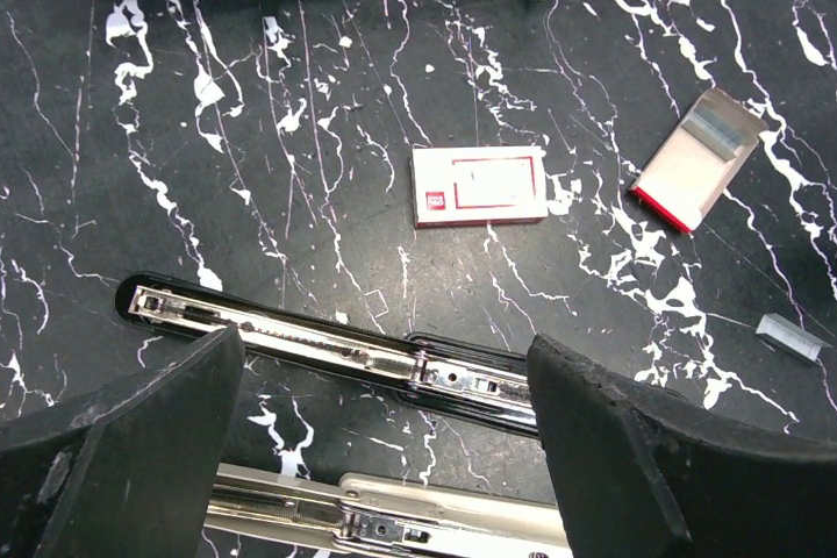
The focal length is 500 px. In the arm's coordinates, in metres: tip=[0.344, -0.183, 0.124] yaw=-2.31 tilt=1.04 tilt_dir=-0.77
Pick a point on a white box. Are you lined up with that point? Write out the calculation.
White box: at (478, 185)
Where the gripper would land if it went straight down: (370, 351)
Gap right in the picture ≈ 0.055 m
Gap up in the picture ≈ 0.085 m
Picture right, in the arm's axes = (cos(yaw), sin(yaw)) = (cos(-2.31), sin(-2.31)) = (-0.674, -0.739)
Picture up, in the arm's axes = (-sin(yaw), cos(yaw)) = (0.739, -0.674)
Move = gap right × picture right + gap up × picture up = 0.055 × (-0.674, -0.739) + 0.085 × (0.739, -0.674) = (0.026, -0.098) m
Target = tip + move = (0.344, -0.183) + (0.026, -0.098) = (0.370, -0.281) m
Distance to move = √(0.026² + (-0.098)²) = 0.101 m
Lined up (within 0.02 m)? 0.101 ≥ 0.02, so no
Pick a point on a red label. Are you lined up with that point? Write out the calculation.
Red label: at (433, 197)
Where the gripper would land if it went straight down: (370, 351)
Gap right in the picture ≈ 0.031 m
Gap up in the picture ≈ 0.079 m
Picture right, in the arm's axes = (cos(yaw), sin(yaw)) = (cos(-2.31), sin(-2.31)) = (-0.674, -0.739)
Picture up, in the arm's axes = (-sin(yaw), cos(yaw)) = (0.739, -0.674)
Move = gap right × picture right + gap up × picture up = 0.031 × (-0.674, -0.739) + 0.079 × (0.739, -0.674) = (0.037, -0.076) m
Target = tip + move = (0.344, -0.183) + (0.037, -0.076) = (0.381, -0.259) m
Distance to move = √(0.037² + (-0.076)²) = 0.085 m
Lined up (within 0.02 m)? 0.085 ≥ 0.02, so no
